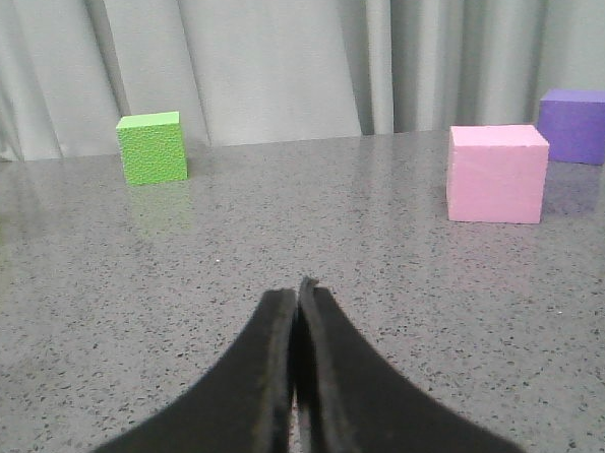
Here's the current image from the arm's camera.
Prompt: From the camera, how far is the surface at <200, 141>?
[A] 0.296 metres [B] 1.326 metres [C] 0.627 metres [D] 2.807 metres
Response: C

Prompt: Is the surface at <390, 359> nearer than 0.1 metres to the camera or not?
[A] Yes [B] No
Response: B

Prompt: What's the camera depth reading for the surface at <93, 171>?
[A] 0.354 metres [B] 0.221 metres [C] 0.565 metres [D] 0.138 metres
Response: C

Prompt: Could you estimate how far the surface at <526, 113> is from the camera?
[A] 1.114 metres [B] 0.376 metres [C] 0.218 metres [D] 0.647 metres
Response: D

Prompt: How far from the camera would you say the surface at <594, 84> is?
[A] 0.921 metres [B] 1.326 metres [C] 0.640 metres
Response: C

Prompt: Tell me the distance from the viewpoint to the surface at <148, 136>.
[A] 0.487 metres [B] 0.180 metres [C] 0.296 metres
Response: A

